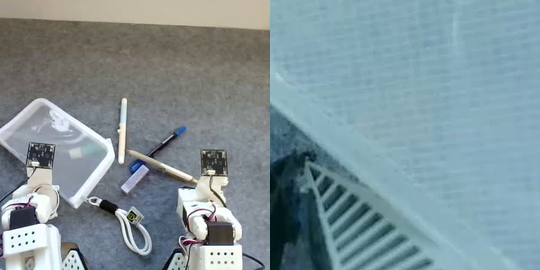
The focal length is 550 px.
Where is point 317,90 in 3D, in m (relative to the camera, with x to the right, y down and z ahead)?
(-0.020, -0.010, 0.125)

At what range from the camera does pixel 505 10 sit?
12.6 centimetres

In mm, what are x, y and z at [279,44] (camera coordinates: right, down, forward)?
(-29, -21, 125)

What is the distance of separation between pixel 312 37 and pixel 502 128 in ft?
0.156

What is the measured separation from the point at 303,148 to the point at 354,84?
1.9 centimetres

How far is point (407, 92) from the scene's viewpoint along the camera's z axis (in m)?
0.125

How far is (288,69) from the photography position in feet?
0.410

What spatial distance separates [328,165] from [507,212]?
0.041 metres

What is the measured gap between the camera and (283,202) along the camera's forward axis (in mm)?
117

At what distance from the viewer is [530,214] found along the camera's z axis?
0.126 metres

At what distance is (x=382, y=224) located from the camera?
0.104 meters

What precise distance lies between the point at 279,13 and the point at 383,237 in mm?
59

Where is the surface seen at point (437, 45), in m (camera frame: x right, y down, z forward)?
(0.007, -0.020, 0.125)

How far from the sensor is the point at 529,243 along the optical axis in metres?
0.126

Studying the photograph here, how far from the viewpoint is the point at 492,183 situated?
0.126m

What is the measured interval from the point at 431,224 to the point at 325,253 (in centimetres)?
3.4

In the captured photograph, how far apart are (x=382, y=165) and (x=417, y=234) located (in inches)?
1.13

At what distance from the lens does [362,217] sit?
10.6 centimetres
